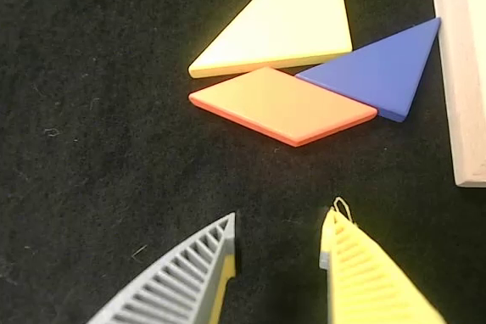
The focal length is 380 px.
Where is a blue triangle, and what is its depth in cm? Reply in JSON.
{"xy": [379, 74], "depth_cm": 15.6}
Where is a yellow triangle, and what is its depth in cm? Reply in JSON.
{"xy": [294, 23], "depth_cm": 16.4}
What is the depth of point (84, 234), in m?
0.152
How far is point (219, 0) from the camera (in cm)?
17.5
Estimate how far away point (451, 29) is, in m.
0.160
